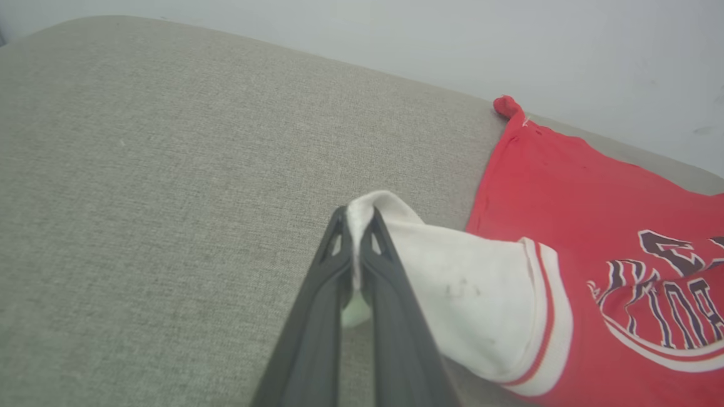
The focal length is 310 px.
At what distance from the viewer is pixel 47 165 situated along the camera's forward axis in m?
0.175

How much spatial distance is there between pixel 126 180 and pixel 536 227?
11.09 inches

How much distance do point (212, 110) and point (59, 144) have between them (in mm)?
98

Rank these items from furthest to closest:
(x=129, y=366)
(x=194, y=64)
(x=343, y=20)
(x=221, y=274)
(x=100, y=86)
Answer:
(x=343, y=20)
(x=194, y=64)
(x=100, y=86)
(x=221, y=274)
(x=129, y=366)

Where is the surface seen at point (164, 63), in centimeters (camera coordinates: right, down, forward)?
(-18.5, -13.1, 28.0)

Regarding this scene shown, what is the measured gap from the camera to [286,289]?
16.2cm

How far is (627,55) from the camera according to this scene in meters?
0.521

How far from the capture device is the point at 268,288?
16.0 centimetres

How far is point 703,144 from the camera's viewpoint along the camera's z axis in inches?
25.21

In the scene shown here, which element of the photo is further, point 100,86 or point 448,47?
point 448,47

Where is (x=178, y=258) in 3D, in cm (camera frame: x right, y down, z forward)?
(-9.5, 2.8, 15.8)

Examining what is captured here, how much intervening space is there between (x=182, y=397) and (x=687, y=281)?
1.141 feet

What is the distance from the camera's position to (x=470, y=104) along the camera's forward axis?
384mm

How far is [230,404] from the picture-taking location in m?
0.129

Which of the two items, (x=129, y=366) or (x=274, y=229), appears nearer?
(x=129, y=366)

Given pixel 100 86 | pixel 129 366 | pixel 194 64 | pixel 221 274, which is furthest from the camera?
pixel 194 64

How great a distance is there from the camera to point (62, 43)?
10.87 inches

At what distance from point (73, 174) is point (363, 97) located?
0.799ft

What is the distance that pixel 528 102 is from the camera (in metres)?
0.593

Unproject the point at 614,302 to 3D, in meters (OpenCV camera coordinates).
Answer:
(0.168, 0.067, 0.197)

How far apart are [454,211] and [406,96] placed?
180 millimetres

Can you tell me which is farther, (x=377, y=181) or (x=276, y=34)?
(x=276, y=34)

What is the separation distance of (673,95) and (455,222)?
2.297 ft
